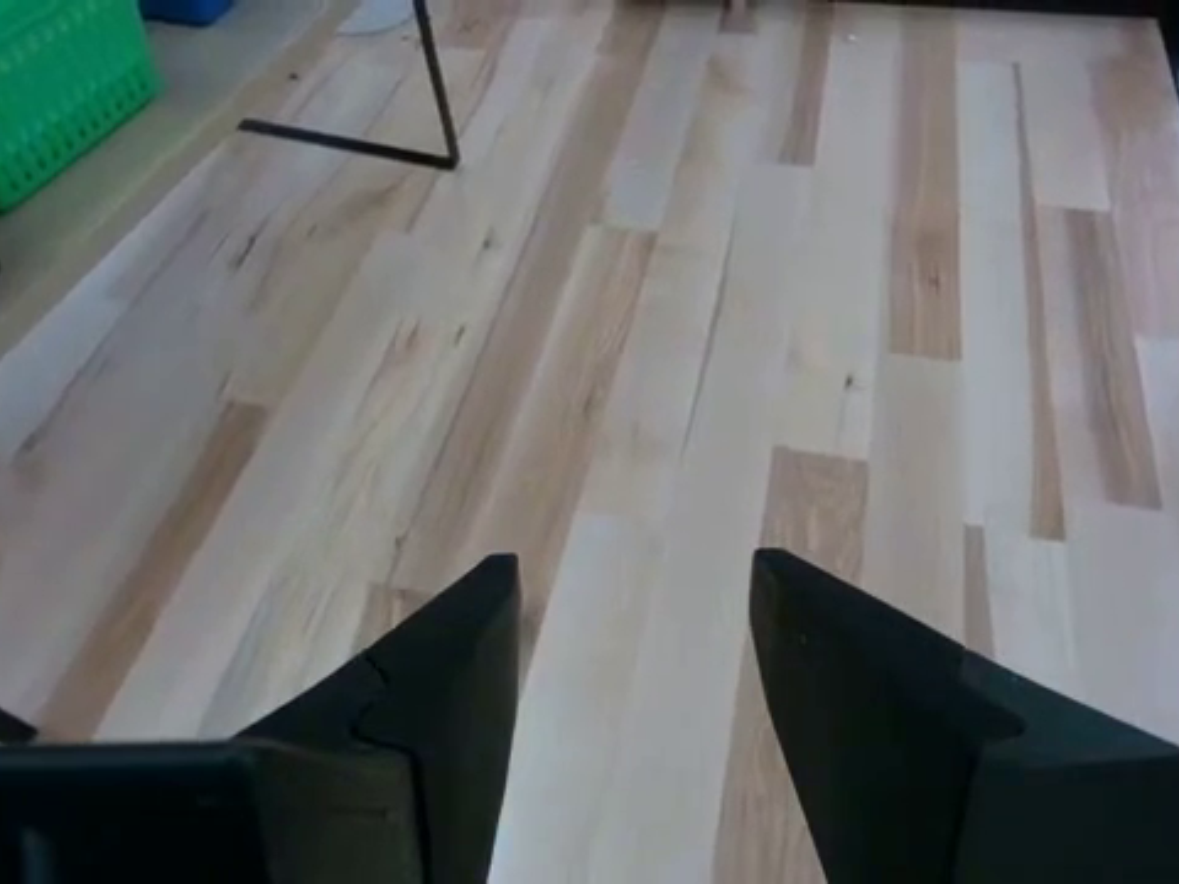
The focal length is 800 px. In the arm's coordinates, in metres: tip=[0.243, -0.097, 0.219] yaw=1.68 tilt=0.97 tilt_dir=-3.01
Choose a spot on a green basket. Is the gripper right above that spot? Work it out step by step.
Green basket: pixel (30, 69)
Spot straight below the gripper: (607, 861)
Offset right in the picture: about -0.206 m
Offset up in the picture: about 0.233 m
Picture right, in the arm's axes = (cos(yaw), sin(yaw)) = (cos(1.68), sin(1.68)) = (-0.109, 0.994)
Picture up, in the arm's axes = (-sin(yaw), cos(yaw)) = (-0.994, -0.109)
Move = offset right * picture right + offset up * picture up = -0.206 * (-0.109, 0.994) + 0.233 * (-0.994, -0.109) = (-0.209, -0.230) m
Target = tip + move = (0.243, -0.097) + (-0.209, -0.230) = (0.034, -0.327) m
Distance to move = sqrt((-0.209)^2 + (-0.230)^2) = 0.311 m
Lined up (within 0.02 m)? 0.311 >= 0.02, so no
